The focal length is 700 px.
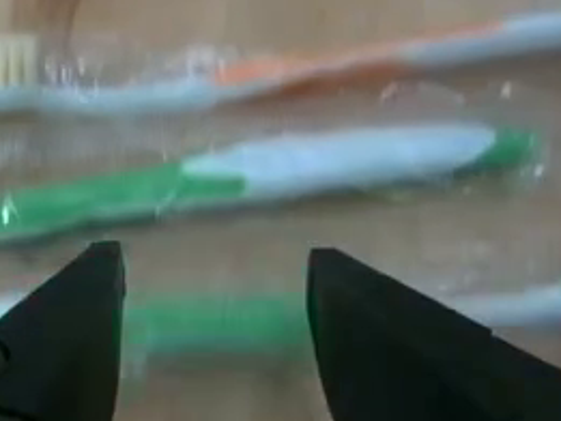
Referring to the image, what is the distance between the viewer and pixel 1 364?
66 mm

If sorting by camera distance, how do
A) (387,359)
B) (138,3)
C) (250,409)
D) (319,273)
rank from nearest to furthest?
1. (387,359)
2. (319,273)
3. (250,409)
4. (138,3)

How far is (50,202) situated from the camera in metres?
0.142

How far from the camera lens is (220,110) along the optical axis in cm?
15.6

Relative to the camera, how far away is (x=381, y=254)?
14.8cm

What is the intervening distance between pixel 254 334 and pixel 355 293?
5.3 centimetres

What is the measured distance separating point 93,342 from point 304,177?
77 millimetres

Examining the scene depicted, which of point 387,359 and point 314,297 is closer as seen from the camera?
point 387,359

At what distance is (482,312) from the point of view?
0.473 ft

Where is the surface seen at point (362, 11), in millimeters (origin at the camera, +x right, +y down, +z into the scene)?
(19, -47, 167)

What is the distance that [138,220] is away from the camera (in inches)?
5.75

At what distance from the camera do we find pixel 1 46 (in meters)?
0.157

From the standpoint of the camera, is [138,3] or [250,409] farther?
[138,3]

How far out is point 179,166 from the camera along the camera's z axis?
0.145 metres

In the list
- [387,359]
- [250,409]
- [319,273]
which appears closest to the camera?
[387,359]

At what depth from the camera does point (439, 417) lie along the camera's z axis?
72 millimetres

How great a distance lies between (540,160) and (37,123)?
10.9 centimetres

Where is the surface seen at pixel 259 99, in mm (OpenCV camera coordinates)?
(-5, -25, 158)

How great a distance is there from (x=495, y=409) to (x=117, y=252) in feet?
0.190

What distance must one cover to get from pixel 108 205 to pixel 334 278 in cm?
6.4

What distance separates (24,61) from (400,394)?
4.68 inches

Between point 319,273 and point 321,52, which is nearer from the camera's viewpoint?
point 319,273

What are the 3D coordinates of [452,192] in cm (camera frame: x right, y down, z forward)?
(3.5, -0.4, 15.3)
